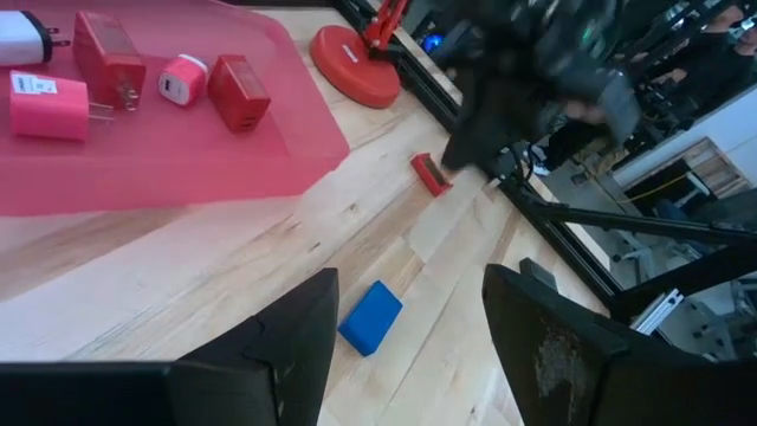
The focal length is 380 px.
How wide does the blue block measure?
1: 0.024 m
2: 0.017 m
3: 0.012 m
4: 0.035 m
4: 0.035 m
